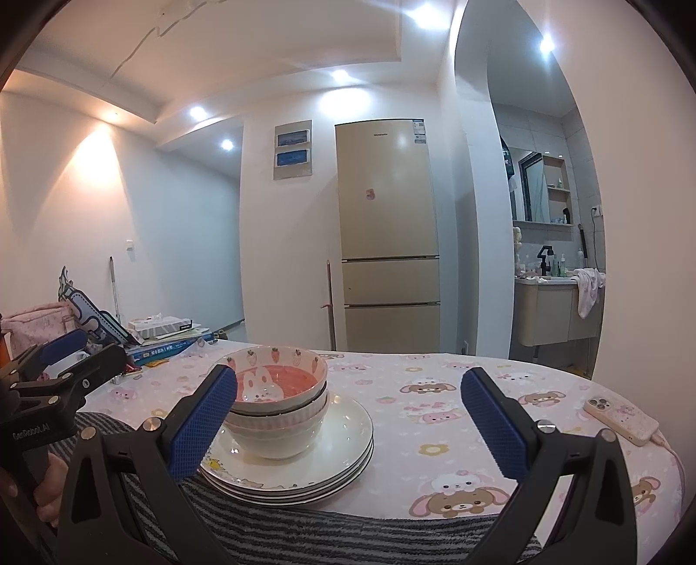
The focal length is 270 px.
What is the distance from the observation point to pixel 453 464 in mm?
229

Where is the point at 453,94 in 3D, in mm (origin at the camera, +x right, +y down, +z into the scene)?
(707, -1286, 1300)

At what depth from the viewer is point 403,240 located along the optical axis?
1.349 m

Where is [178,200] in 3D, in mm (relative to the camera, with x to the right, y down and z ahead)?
(-1928, -1032, 2513)

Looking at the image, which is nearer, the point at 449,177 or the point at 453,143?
the point at 453,143

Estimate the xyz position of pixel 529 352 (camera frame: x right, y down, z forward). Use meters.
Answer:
(1.456, 0.496, 1.720)

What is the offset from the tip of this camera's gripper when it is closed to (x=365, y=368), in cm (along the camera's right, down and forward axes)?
(3.9, 12.6, 40.9)

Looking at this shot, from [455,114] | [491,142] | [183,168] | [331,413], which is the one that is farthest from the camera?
[183,168]

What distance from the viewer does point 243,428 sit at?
198mm

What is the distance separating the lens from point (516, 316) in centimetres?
145.1

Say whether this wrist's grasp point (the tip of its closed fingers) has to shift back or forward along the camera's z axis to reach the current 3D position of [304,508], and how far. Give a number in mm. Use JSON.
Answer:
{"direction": "forward", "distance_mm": 50}

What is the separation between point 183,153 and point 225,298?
204.3 centimetres

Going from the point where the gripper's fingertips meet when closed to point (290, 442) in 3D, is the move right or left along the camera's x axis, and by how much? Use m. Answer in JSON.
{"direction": "left", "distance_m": 0.051}

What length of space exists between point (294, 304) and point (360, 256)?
2.573 ft

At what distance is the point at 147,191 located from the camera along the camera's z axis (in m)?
2.037

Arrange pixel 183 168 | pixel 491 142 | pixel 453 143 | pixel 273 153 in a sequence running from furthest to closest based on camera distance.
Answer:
pixel 183 168
pixel 273 153
pixel 453 143
pixel 491 142

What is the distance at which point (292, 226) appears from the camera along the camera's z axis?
6.301 feet

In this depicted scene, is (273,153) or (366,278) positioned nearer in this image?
(366,278)

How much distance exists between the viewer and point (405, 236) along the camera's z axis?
1.345 m

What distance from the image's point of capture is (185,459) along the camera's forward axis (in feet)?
0.206

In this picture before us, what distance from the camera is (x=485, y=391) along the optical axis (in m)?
0.086

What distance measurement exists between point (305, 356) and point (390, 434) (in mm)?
151

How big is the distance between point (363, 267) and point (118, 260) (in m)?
2.193

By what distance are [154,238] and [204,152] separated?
1.181 metres

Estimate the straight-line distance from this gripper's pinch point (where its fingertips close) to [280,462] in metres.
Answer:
0.182

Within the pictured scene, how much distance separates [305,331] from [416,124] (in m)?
1.591

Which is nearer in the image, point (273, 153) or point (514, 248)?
point (514, 248)
